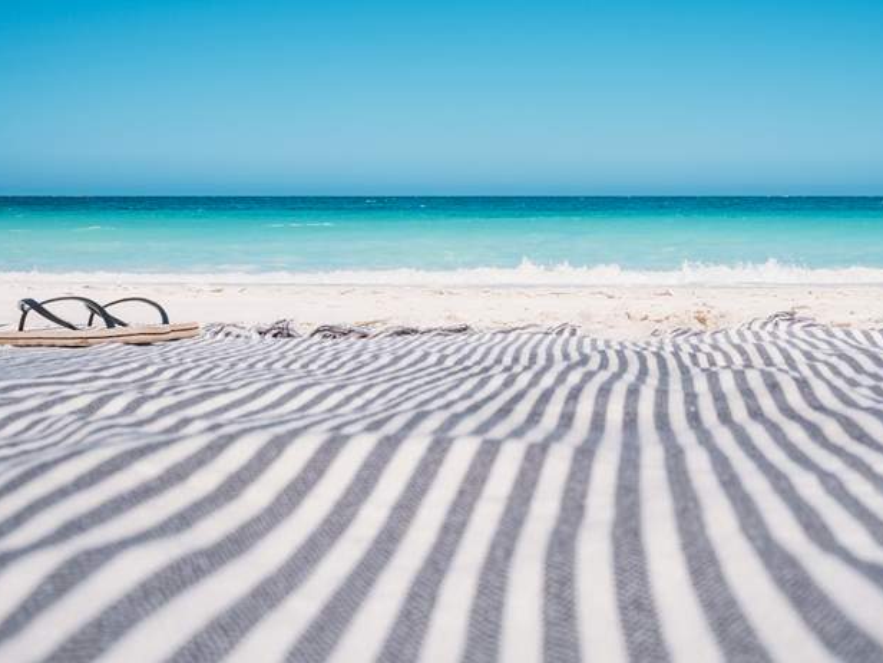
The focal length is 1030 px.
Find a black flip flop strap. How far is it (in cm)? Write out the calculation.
Position in the image: (59, 320)
Endpoints: (19, 309), (125, 323)
Span in pixels = √((125 - 19)² + (323 - 309)²) = 107 px
True span ≈ 12.5 cm
Distance from the camera = focal length · true span / span in pixels = 1030 · 12.5 / 107 = 120.3 cm
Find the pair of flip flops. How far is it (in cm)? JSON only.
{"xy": [86, 332], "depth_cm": 115.7}
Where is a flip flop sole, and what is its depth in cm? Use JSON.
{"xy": [86, 335], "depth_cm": 114.8}
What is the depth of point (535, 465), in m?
0.57
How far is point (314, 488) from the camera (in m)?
0.55
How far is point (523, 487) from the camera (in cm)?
55.3
